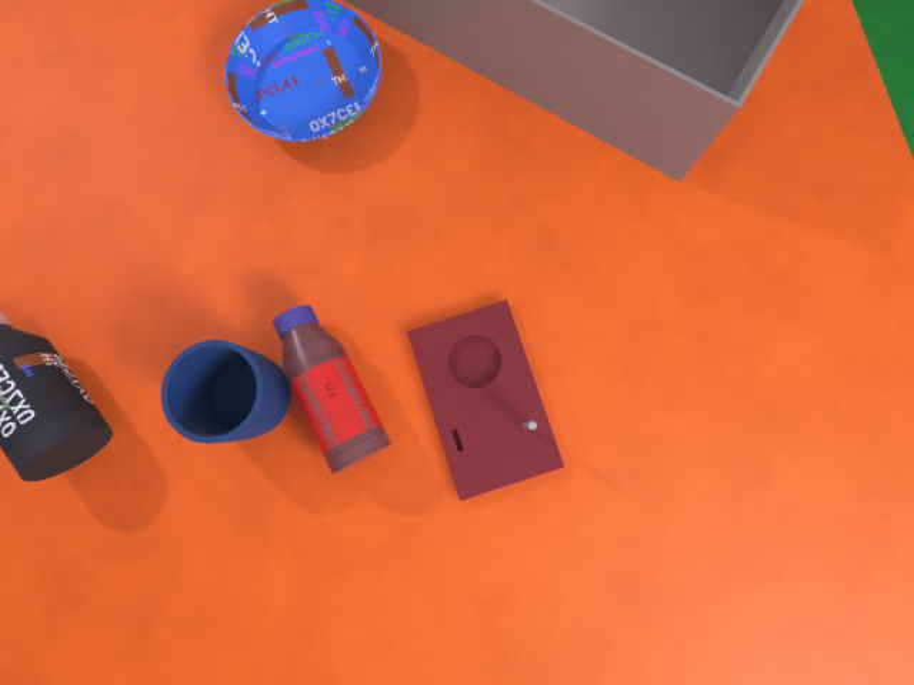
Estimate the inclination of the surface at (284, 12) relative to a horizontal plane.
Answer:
60°
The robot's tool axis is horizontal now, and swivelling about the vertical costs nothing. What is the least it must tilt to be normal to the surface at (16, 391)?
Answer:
68°
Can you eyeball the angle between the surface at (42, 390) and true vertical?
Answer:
44°
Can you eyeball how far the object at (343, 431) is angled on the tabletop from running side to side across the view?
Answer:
62°
